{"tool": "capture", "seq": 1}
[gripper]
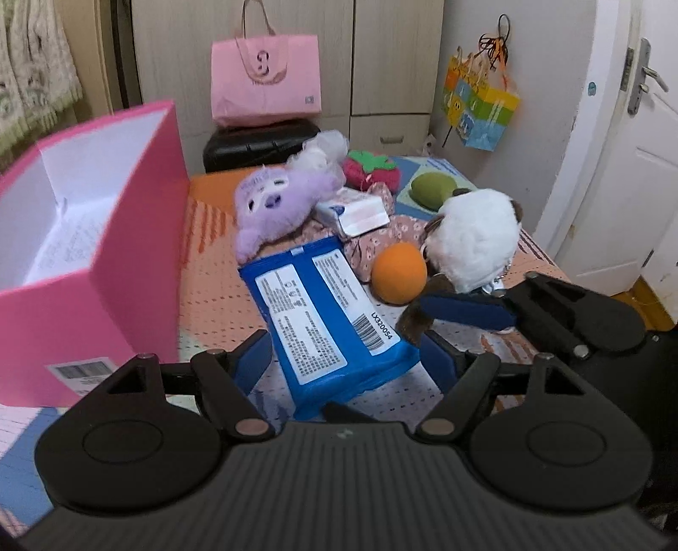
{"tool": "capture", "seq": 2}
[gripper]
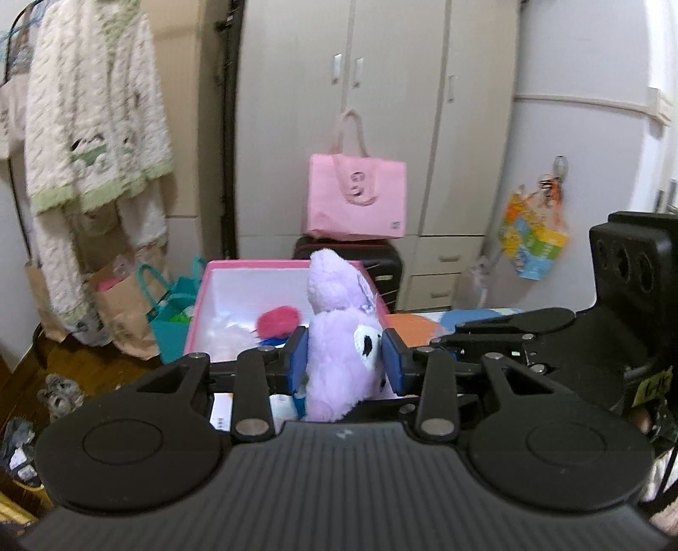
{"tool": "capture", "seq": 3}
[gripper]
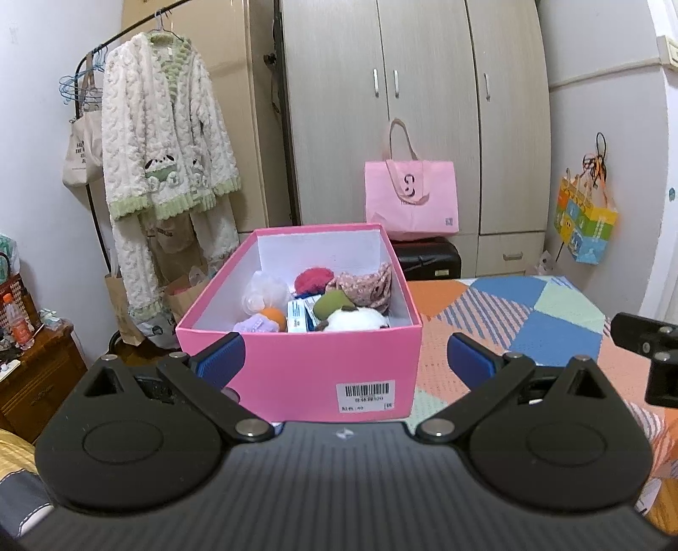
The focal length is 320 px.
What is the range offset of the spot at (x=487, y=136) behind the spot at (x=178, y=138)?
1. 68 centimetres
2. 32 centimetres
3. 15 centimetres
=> 3. 15 centimetres
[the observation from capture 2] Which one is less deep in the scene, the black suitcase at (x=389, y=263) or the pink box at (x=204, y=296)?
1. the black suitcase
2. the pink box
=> 2. the pink box
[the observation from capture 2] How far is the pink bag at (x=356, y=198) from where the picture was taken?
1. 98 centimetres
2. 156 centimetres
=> 1. 98 centimetres
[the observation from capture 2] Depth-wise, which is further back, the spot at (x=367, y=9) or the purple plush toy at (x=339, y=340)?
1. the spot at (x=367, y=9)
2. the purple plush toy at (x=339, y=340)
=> 1. the spot at (x=367, y=9)
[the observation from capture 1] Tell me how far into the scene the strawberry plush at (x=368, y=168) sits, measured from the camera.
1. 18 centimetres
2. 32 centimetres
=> 2. 32 centimetres
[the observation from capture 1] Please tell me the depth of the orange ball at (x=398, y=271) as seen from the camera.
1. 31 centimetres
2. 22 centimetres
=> 2. 22 centimetres
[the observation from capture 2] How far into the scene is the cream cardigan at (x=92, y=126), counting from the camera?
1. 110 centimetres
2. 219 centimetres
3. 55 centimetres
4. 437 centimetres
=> 3. 55 centimetres
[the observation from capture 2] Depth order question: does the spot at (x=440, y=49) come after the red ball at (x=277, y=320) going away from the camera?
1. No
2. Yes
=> 2. Yes
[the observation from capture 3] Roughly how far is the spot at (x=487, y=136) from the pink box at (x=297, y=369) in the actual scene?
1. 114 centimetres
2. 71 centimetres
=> 1. 114 centimetres
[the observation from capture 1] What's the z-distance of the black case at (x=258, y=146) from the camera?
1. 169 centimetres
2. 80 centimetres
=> 2. 80 centimetres
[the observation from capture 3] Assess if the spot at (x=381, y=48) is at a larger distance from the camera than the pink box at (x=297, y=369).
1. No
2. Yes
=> 2. Yes
